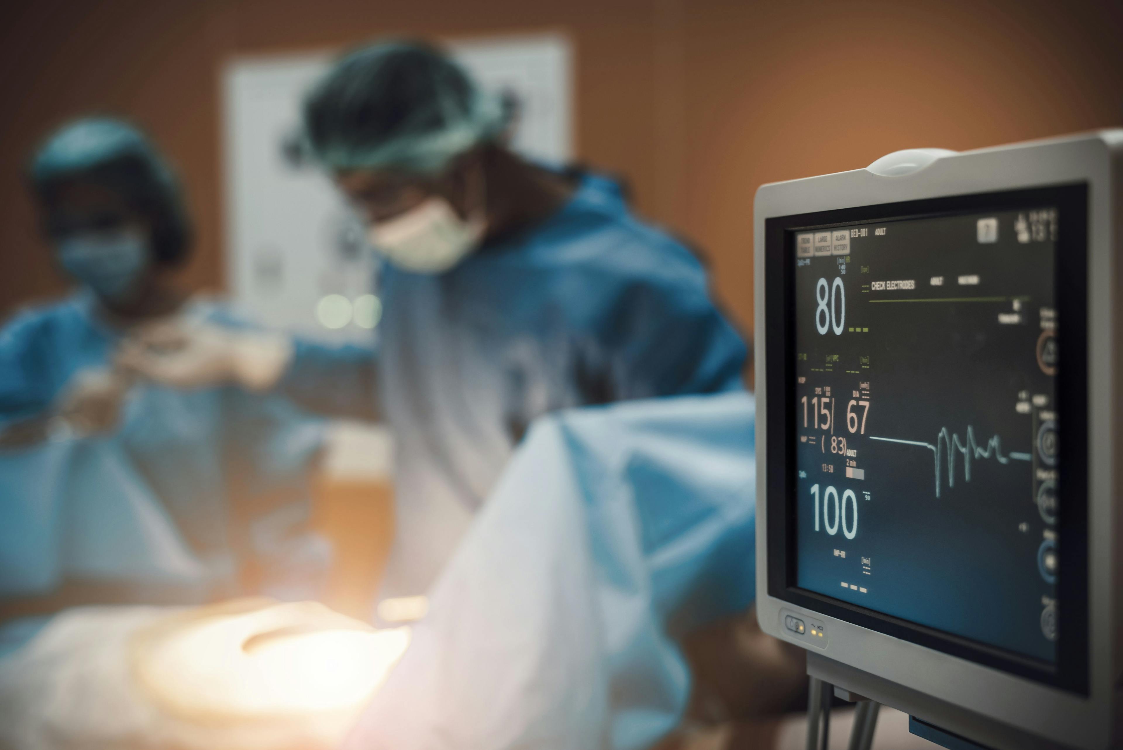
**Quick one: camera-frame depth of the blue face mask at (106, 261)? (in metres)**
1.533 m or so.

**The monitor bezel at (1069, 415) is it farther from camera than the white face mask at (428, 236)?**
nope

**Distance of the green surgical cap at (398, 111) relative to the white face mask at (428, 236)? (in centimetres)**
Straight line: 15.0 cm.

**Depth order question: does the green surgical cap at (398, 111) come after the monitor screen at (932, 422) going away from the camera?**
yep

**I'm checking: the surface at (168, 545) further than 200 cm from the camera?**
nope

